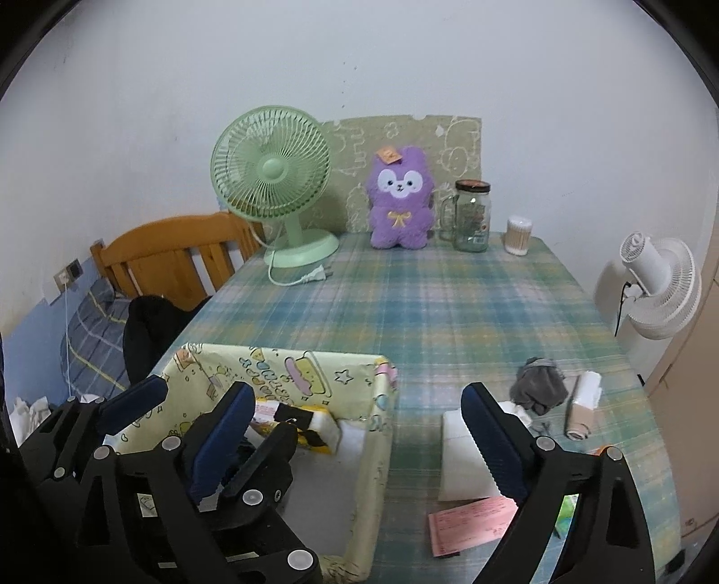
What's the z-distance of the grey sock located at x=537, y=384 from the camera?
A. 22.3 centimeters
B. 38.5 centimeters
A.
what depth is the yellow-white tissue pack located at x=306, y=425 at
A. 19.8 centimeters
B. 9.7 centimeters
A.
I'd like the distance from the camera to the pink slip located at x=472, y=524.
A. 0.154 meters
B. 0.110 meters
A.
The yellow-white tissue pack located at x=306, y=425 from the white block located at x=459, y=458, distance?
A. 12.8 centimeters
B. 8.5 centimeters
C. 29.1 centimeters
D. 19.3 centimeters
A.
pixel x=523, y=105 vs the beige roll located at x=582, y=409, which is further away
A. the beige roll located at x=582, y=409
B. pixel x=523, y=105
B.
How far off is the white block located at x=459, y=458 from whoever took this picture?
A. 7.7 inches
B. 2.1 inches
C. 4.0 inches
A.
